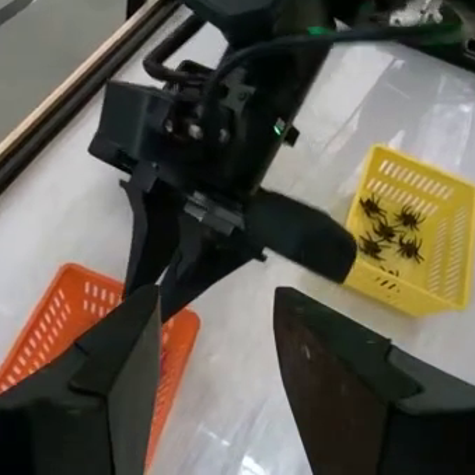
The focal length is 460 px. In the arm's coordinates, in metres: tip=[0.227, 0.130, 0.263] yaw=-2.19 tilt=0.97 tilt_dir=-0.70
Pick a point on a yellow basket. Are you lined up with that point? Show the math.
Yellow basket: at (393, 279)
Spot straight below the gripper: (151, 466)
Error right in the image ≈ 0.193 m
Error up in the image ≈ 0.135 m
Image right, in the arm's axes = (cos(yaw), sin(yaw)) = (cos(-2.19), sin(-2.19)) = (-0.580, -0.814)
Image up, in the arm's axes = (-sin(yaw), cos(yaw)) = (0.814, -0.580)
Move = error right × image right + error up × image up = 0.193 × (-0.580, -0.814) + 0.135 × (0.814, -0.580) = (-0.002, -0.235) m
Goal = tip + move = (0.227, 0.130) + (-0.002, -0.235) = (0.225, -0.105) m
Distance to move = √((-0.002)² + (-0.235)²) = 0.235 m
Lined up (within 0.02 m)? 0.235 ≥ 0.02, so no
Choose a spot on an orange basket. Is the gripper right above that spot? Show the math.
Orange basket: at (81, 297)
Spot straight below the gripper: (151, 466)
Error right in the image ≈ -0.062 m
Error up in the image ≈ 0.118 m
Image right, in the arm's axes = (cos(yaw), sin(yaw)) = (cos(-2.19), sin(-2.19)) = (-0.580, -0.814)
Image up, in the arm's axes = (-sin(yaw), cos(yaw)) = (0.814, -0.580)
Move = error right × image right + error up × image up = -0.062 × (-0.580, -0.814) + 0.118 × (0.814, -0.580) = (0.132, -0.018) m
Goal = tip + move = (0.227, 0.130) + (0.132, -0.018) = (0.359, 0.112) m
Distance to move = √(0.132² + (-0.018)²) = 0.133 m
Lined up (within 0.02 m)? 0.133 ≥ 0.02, so no
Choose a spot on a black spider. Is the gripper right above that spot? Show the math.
Black spider: at (408, 244)
Spot straight below the gripper: (151, 466)
Error right in the image ≈ 0.255 m
Error up in the image ≈ 0.205 m
Image right, in the arm's axes = (cos(yaw), sin(yaw)) = (cos(-2.19), sin(-2.19)) = (-0.580, -0.814)
Image up, in the arm's axes = (-sin(yaw), cos(yaw)) = (0.814, -0.580)
Move = error right × image right + error up × image up = 0.255 × (-0.580, -0.814) + 0.205 × (0.814, -0.580) = (0.019, -0.326) m
Goal = tip + move = (0.227, 0.130) + (0.019, -0.326) = (0.246, -0.196) m
Distance to move = √(0.019² + (-0.326)²) = 0.327 m
Lined up (within 0.02 m)? 0.327 ≥ 0.02, so no
